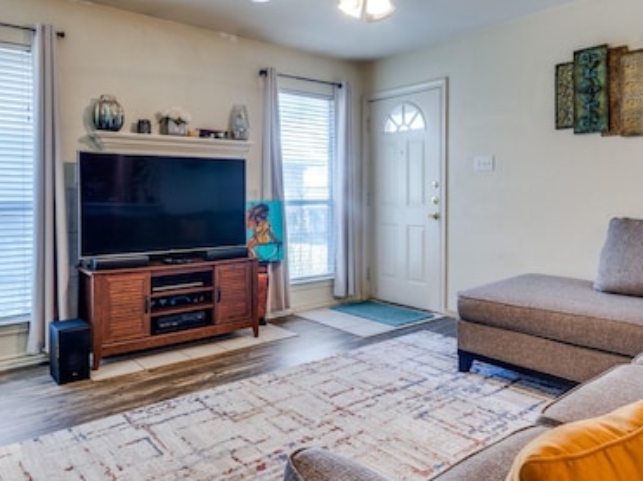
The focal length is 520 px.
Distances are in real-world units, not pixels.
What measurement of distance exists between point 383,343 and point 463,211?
1383 millimetres

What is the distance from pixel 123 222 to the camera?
12.0 feet

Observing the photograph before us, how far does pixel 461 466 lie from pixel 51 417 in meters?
2.29

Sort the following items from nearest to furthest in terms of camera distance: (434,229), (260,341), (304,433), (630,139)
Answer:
1. (304,433)
2. (630,139)
3. (260,341)
4. (434,229)

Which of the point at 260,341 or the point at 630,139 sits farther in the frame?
the point at 260,341

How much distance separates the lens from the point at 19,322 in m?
3.55

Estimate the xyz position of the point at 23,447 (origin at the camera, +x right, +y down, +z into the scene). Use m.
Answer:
(-1.35, 0.93, 2.46)

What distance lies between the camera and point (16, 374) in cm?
341

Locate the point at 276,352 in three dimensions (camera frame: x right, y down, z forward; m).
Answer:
(-0.32, 0.79, 3.77)

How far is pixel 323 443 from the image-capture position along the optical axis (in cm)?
243

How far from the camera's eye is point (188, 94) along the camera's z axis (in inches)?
165

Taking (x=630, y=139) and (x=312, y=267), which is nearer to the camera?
(x=630, y=139)

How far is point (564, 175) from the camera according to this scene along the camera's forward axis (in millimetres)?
3735

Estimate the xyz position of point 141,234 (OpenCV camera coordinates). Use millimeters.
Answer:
(-1282, -53, 3735)

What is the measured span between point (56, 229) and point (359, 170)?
290cm

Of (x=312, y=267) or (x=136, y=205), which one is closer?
(x=136, y=205)

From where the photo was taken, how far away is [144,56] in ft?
12.9

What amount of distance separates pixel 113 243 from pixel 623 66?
12.1 feet

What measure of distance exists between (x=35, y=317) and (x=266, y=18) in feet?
8.78

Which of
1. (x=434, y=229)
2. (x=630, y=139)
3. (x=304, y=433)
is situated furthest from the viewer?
(x=434, y=229)

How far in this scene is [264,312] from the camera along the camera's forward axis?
14.6 feet

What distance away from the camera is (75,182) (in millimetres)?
3686

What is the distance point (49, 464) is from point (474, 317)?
2.30 m
